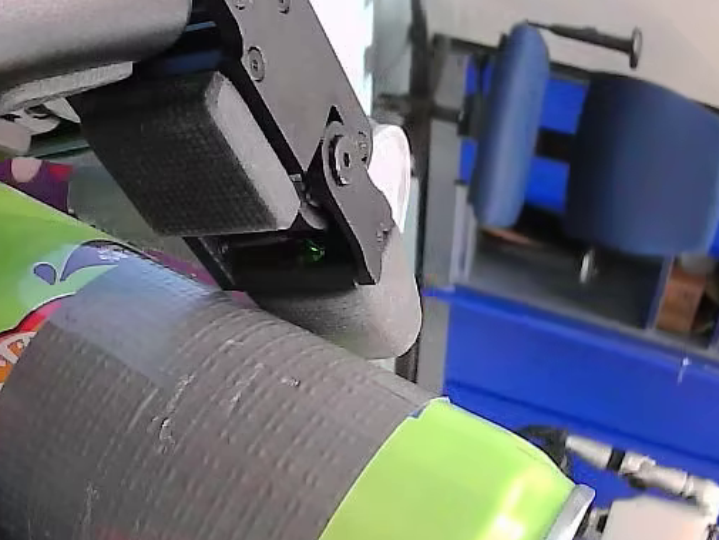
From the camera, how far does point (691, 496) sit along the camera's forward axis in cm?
202.6

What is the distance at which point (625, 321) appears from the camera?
3138mm

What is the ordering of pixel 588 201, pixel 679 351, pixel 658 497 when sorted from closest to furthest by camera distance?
1. pixel 658 497
2. pixel 588 201
3. pixel 679 351

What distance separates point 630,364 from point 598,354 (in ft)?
0.382

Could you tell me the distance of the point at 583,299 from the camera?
3.259 meters

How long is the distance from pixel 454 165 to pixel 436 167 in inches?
2.52

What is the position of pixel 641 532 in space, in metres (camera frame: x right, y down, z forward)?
(0.648, 0.576, 1.995)

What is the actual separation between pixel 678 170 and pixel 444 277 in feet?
3.685

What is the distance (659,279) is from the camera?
3079 millimetres

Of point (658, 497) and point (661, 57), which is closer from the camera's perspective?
point (658, 497)

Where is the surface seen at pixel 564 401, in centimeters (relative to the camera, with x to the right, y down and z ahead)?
(72.8, 45.2, 328.5)

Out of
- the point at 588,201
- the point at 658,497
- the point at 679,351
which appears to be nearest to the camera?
the point at 658,497

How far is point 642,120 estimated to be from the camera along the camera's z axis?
2.314m

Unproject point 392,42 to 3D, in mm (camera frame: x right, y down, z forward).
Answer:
(98, -627, 2572)

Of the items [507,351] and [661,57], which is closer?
[661,57]

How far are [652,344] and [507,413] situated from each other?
687mm

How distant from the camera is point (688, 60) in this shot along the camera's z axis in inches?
99.05

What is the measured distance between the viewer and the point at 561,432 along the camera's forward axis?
87.79 inches

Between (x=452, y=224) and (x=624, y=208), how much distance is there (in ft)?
2.781

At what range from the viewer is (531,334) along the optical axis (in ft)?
10.516

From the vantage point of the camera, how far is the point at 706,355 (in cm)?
292.6

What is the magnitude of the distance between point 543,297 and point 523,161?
1.091 metres

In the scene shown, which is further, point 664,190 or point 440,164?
point 440,164
